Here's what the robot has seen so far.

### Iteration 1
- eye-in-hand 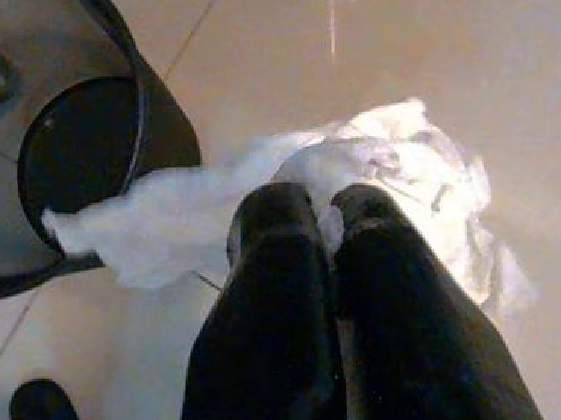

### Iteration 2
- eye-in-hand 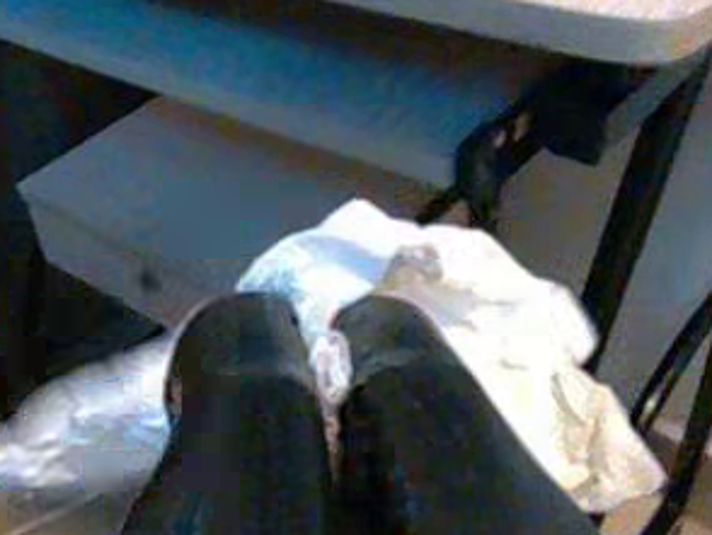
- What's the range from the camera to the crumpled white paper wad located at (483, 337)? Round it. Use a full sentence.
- By my estimate, the crumpled white paper wad located at (483, 337) is 11 centimeters from the camera.
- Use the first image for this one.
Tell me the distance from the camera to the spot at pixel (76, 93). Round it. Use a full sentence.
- The camera sees the spot at pixel (76, 93) at a depth of 70 centimeters.
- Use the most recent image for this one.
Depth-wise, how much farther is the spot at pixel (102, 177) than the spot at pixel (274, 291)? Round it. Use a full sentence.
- The camera's distance to the spot at pixel (102, 177) is greater than its distance to the spot at pixel (274, 291) by 71 centimeters.
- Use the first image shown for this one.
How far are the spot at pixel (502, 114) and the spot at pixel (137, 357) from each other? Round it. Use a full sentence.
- The vector from the spot at pixel (502, 114) to the spot at pixel (137, 357) has a length of 48 centimeters.
